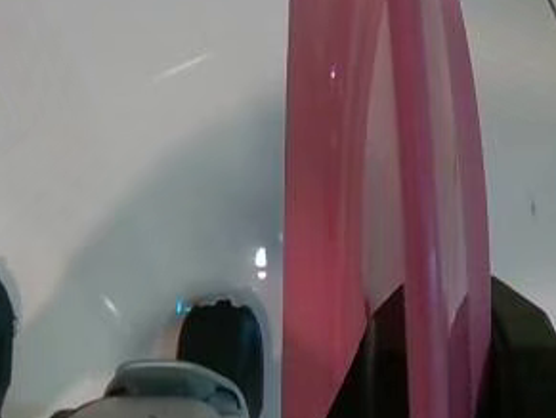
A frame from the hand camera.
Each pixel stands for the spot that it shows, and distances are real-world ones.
> How far are the spot at <54, 182> and the spot at <220, 228> from each other? Tell me briefly.
Just about 14.0 centimeters.
> I'm wondering how far the spot at <535, 77> is from the spot at <33, 355>. Tell me briefly.
roughly 48.4 centimeters
> How far is the spot at <535, 77> from where the picture was taken? Tell me briefly.
64.7 centimeters, roughly.
